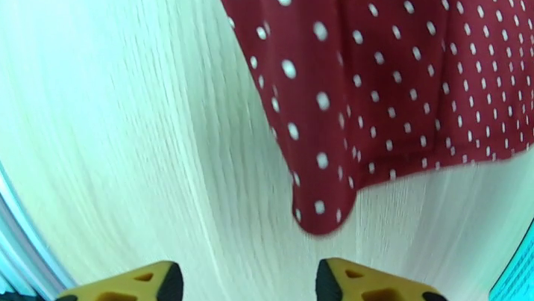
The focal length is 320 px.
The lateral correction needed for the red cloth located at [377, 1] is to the right.
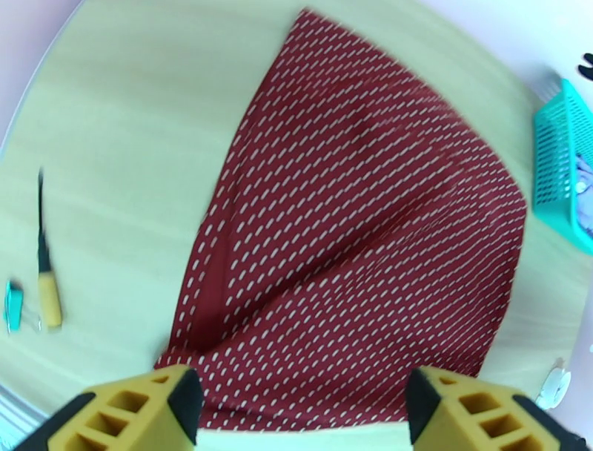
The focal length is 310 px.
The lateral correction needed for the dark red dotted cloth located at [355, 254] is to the right.
